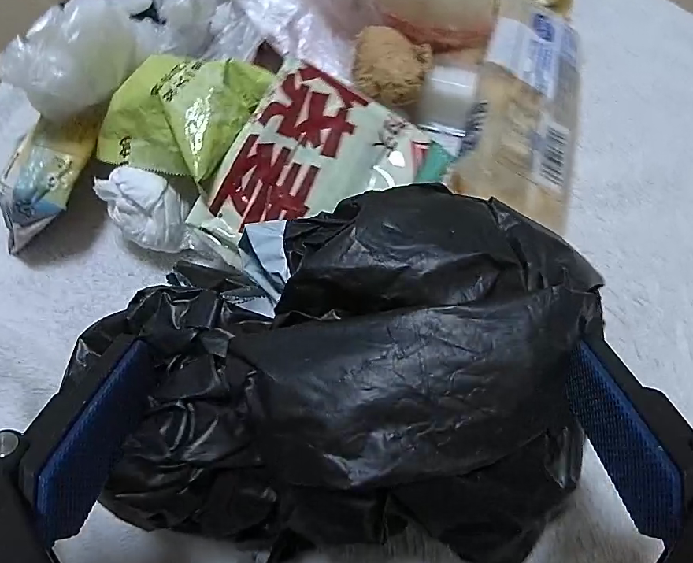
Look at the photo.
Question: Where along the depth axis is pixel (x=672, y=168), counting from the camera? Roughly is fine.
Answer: 0.18 m.

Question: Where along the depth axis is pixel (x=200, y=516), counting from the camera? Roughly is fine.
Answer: 0.11 m.

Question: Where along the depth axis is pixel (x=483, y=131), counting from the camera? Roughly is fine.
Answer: 0.15 m.

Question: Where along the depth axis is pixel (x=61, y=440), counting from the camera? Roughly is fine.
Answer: 0.07 m.

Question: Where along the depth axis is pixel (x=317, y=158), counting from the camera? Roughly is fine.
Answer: 0.15 m.

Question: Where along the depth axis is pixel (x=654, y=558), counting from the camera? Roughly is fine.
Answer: 0.11 m.

